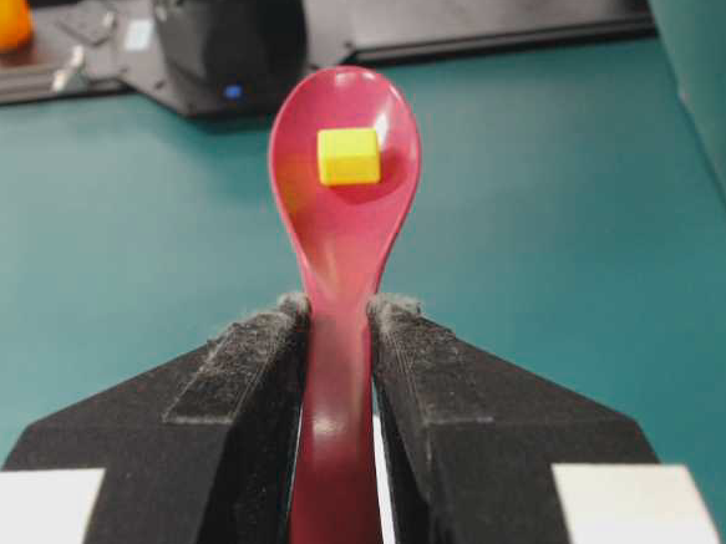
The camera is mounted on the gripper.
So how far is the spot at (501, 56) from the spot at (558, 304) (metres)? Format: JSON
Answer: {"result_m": 0.27}
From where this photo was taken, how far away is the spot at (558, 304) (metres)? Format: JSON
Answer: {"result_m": 0.56}
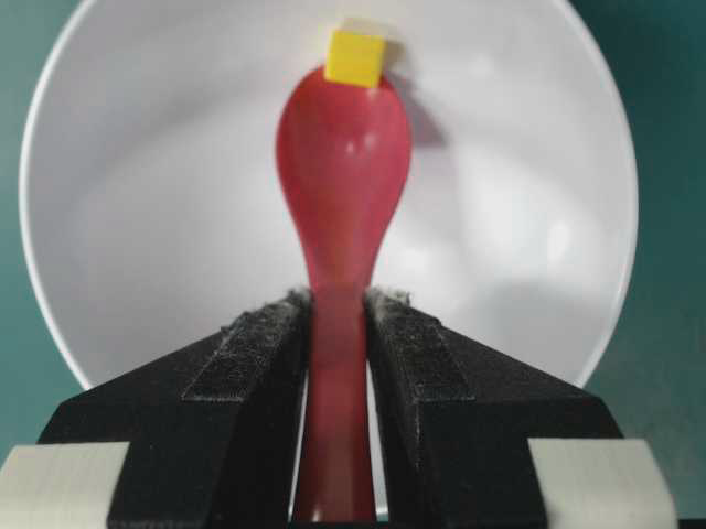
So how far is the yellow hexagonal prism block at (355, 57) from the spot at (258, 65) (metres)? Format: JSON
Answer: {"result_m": 0.03}
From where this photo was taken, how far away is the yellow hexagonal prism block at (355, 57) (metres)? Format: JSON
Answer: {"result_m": 0.20}
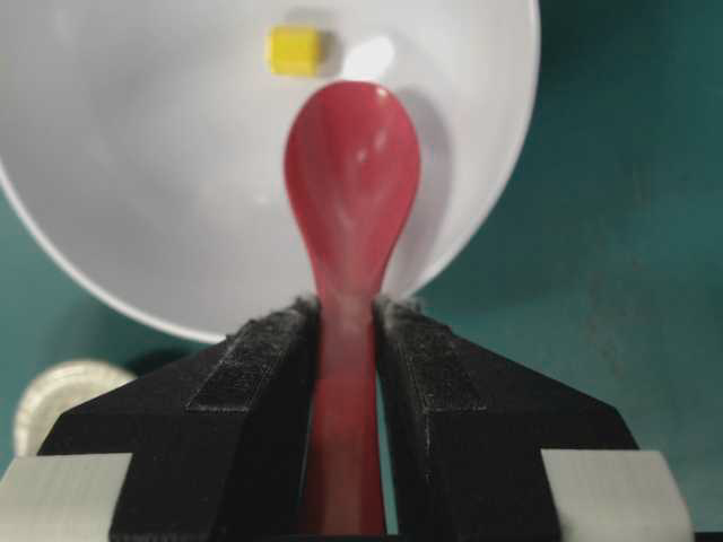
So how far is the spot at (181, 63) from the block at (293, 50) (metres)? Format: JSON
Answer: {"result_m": 0.04}
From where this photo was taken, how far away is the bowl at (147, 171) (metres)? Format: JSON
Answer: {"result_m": 0.23}
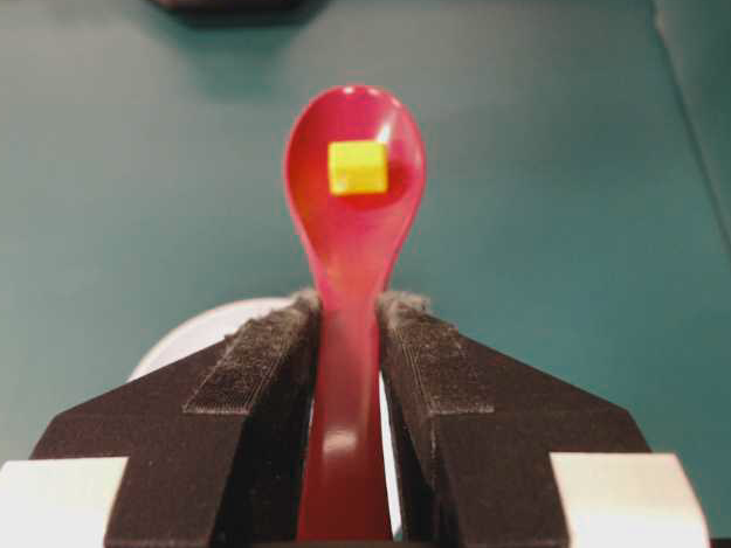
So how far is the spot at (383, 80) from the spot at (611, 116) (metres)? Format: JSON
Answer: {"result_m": 0.18}
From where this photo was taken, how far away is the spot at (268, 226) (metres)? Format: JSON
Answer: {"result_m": 0.53}
